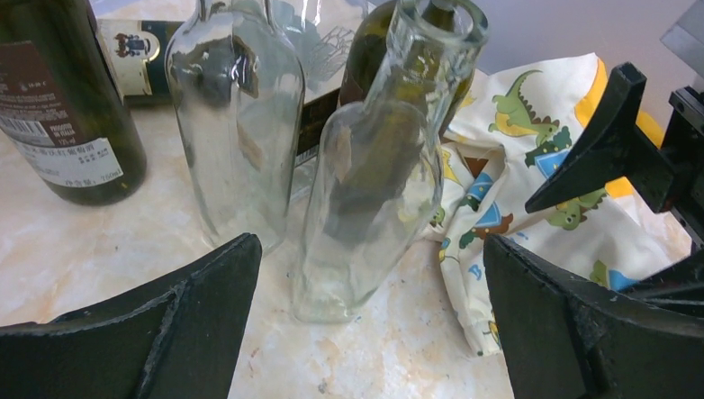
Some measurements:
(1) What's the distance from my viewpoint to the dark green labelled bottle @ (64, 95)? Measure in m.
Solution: 0.235 meters
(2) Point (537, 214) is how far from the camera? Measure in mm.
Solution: 350 millimeters
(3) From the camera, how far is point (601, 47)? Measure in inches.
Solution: 19.6 inches
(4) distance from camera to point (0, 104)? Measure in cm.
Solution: 22.9 centimeters
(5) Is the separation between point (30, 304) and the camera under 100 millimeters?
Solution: No
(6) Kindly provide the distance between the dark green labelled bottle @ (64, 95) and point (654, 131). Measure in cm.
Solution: 63.8 centimeters
